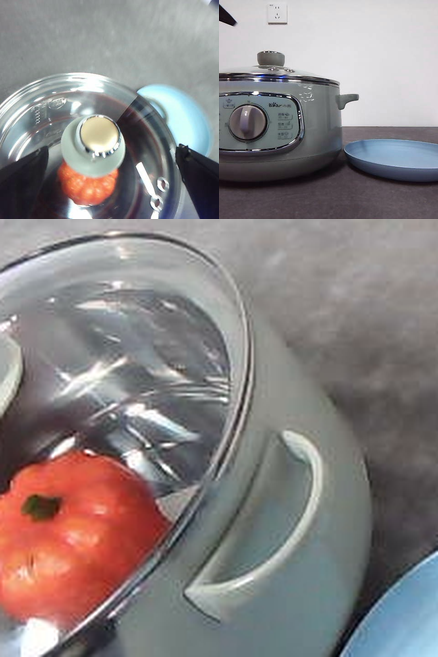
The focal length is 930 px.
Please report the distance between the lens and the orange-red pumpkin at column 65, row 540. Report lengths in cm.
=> I'd say 40.9 centimeters.
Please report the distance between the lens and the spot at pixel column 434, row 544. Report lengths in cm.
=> I'd say 43.1 centimeters.
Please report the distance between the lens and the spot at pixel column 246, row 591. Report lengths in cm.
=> I'd say 32.4 centimeters.
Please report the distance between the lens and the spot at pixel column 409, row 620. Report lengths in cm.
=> I'd say 39.9 centimeters.
